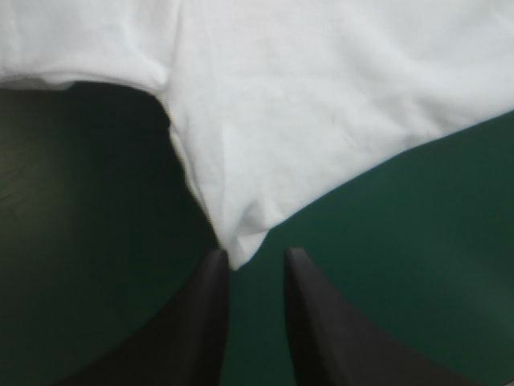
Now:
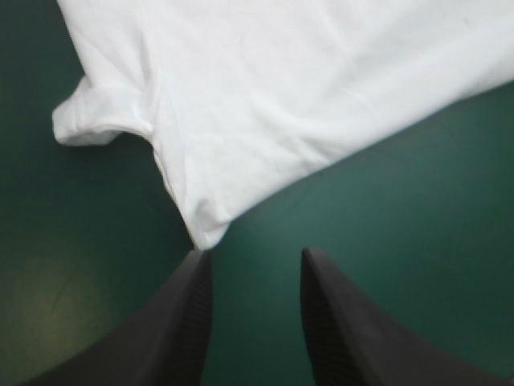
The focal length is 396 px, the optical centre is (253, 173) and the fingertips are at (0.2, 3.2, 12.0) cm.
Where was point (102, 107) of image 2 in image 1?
[60, 28]
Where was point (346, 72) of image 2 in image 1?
out of view
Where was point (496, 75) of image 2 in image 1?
out of view
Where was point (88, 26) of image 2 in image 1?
out of view
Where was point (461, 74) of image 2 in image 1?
out of view
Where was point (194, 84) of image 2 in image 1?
out of view
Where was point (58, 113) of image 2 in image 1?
out of view
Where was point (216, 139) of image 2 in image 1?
[272, 88]
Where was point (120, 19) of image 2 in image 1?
out of view
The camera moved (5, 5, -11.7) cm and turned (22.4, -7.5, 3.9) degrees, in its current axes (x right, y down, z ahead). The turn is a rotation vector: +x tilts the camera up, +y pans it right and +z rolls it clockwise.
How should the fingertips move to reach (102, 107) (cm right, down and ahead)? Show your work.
Same point in image 1: (60, 28)
Lens distortion: small
With the camera's turn undone = (60, 28) rotated by (-22.4, 7.5, -3.9) degrees = (126, 202)
Parallax in y = 202 − 107 = 95 px
Pixels from centre = 202 − 173 = 29 px
Depth = (focal length × move down − pixels from centre × move ahead) ÷ parallax = (396 × 5 − 29 × (-11.7)) ÷ 95 = (1980 − (-339.3)) ÷ 95 = 2319.3 ÷ 95 = 24.4 cm
Right of the camera = (x − centre x) × depth ÷ focal length = (102 − 253) × 24.4 ÷ 396 = -9.3 cm
Down from the camera = (y − centre y) × depth ÷ focal length = (107 − 173) × 24.4 ÷ 396 = -4.1 cm
From the fingertips = (right, down, depth) − fingertips = (-9.3, -4.1, 24.4) − (0.2, 3.2, 12.0) = (-9.5, -7.3, 12.4) cm
Between the fingers? no
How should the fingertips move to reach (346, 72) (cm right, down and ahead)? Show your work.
Same point in image 1: out of view, so can't triangulate
Depth by eye ≈ 28.1 cm
Right of the camera = (x − centre x) × depth ÷ focal length = (346 − 253) × 28.1 ÷ 396 = 6.6 cm
Down from the camera = (y − centre y) × depth ÷ focal length = (72 − 173) × 28.1 ÷ 396 = -7.2 cm
From the fingertips = (right, down, depth) − fingertips = (6.6, -7.2, 28.1) − (0.2, 3.2, 12.0) = (6.4, -10.4, 16.1) cm
Between the fingers? no
